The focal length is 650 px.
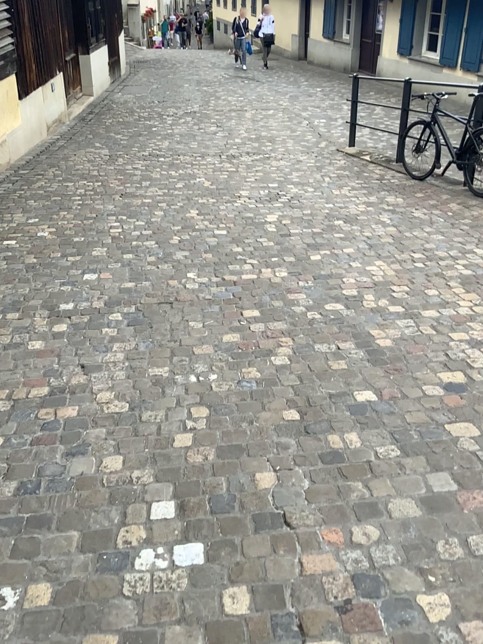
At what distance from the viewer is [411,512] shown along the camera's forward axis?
6.86ft

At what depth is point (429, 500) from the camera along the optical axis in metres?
2.15

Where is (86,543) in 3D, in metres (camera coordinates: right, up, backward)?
(-0.47, -0.67, -2.02)

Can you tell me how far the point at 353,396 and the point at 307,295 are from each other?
1.16 metres

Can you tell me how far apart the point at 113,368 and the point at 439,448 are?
151cm

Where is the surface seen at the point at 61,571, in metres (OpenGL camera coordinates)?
(-0.51, -0.71, -1.92)

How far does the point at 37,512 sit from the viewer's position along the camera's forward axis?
7.05 feet

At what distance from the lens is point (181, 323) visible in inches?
140

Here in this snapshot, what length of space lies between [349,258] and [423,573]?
110 inches

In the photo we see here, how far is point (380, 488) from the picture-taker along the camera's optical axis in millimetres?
2213

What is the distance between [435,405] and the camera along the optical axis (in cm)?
270

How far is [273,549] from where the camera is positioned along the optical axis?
6.46 ft

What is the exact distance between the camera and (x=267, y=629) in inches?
67.5

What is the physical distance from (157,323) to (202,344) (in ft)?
1.25

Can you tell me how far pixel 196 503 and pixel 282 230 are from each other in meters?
3.05

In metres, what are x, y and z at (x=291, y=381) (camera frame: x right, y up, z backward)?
(0.23, -0.26, -2.94)

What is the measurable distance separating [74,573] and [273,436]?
0.91 meters

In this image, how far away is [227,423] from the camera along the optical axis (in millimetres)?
2625
